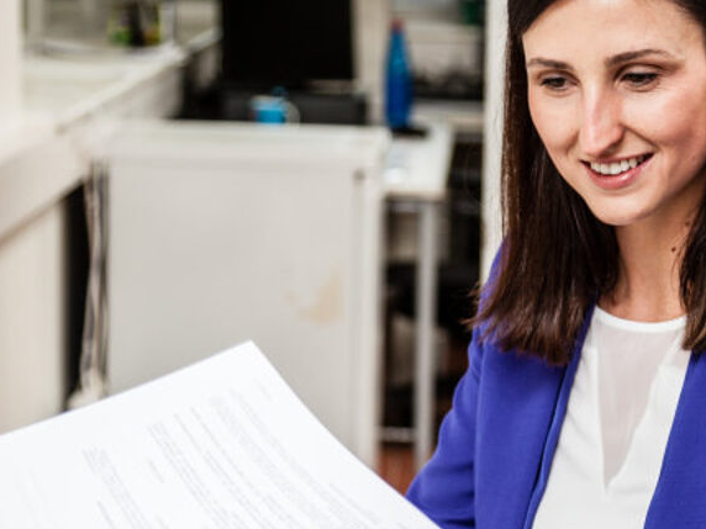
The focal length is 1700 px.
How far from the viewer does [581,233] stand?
4.57 feet

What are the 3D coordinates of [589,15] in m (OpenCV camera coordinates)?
(0.18, -0.19, 1.28)

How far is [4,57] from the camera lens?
3244mm

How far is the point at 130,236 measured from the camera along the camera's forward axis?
139 inches

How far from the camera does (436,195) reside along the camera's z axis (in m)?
3.95

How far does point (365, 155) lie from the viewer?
346 centimetres

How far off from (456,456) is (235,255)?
2116 mm

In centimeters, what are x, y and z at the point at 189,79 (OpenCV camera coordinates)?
(-51, -58, 540)

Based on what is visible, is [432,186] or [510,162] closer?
[510,162]

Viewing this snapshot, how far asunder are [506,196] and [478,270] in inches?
136

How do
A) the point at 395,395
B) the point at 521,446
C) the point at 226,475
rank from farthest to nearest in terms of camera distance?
the point at 395,395
the point at 521,446
the point at 226,475

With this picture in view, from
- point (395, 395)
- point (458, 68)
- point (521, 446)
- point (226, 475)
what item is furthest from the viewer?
point (458, 68)

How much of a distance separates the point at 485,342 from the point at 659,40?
0.29 meters

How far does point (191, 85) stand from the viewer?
5.43 metres

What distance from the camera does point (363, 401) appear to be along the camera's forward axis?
3500 mm

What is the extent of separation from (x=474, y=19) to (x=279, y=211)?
9.63 feet

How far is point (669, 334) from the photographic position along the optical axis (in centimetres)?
135

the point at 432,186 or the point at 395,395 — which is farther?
the point at 395,395

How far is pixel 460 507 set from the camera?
55.2 inches

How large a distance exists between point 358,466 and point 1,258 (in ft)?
6.88

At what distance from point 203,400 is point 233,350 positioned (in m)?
0.07

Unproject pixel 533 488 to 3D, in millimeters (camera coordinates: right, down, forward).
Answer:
(140, 174, 1314)

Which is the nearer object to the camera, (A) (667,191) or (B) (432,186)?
(A) (667,191)
